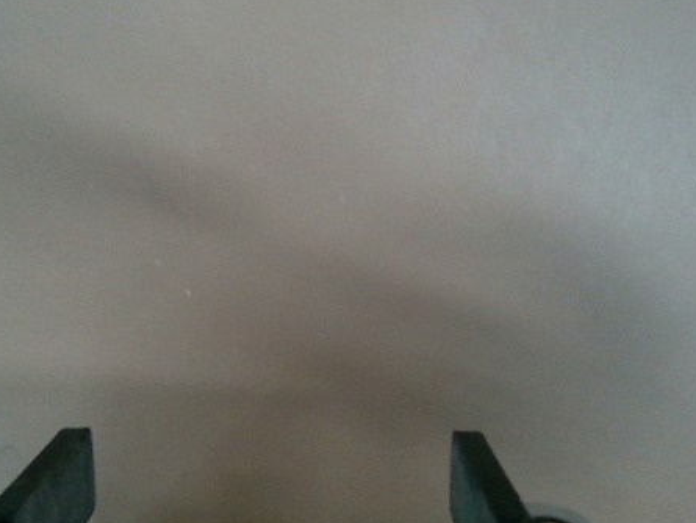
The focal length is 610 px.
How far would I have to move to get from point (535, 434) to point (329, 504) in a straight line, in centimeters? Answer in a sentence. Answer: The real-world distance between point (535, 434) and point (329, 504) is approximately 14.9 cm.
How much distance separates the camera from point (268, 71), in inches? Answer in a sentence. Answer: In camera coordinates, point (268, 71) has a depth of 12.9 in.
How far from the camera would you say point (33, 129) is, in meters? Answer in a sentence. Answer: Looking through the camera, point (33, 129) is about 0.327 m away.
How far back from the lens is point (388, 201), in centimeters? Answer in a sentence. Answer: Measured from the camera, point (388, 201) is 35.8 cm away.
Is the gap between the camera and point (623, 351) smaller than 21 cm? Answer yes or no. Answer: no
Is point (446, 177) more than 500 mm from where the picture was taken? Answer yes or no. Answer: no
